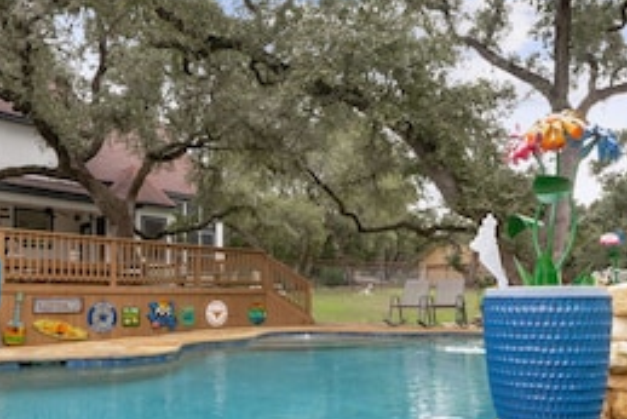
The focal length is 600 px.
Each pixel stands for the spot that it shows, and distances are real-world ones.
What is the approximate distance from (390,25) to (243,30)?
3029mm

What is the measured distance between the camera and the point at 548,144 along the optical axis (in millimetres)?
2878

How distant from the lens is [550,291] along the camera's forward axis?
2.43 m

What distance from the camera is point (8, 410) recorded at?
17.7ft

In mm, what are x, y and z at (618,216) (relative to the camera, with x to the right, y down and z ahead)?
(8691, 363, 17816)

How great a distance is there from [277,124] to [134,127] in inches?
122

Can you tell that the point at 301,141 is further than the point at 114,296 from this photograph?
Yes

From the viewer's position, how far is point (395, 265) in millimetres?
38002

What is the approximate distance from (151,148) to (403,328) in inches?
286

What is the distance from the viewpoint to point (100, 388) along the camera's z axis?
21.7 feet

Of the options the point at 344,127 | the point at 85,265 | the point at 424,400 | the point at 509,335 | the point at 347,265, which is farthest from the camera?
the point at 347,265

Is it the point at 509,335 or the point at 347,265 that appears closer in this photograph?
the point at 509,335

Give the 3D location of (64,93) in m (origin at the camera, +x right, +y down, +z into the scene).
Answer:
(-5.64, -2.51, 13.64)

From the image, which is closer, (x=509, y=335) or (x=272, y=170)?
(x=509, y=335)

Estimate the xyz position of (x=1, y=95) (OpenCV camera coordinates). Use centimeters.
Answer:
(-647, -226, 1242)

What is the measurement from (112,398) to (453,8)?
1377 centimetres

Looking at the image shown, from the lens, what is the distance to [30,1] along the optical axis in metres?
11.3

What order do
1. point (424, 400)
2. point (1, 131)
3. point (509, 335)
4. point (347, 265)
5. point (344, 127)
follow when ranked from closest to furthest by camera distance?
point (509, 335)
point (424, 400)
point (344, 127)
point (1, 131)
point (347, 265)

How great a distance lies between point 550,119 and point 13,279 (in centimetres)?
956

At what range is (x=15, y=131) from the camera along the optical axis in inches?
728

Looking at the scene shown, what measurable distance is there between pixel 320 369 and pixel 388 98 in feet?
18.8

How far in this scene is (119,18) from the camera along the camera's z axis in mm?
11184

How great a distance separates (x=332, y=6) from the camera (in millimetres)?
12318
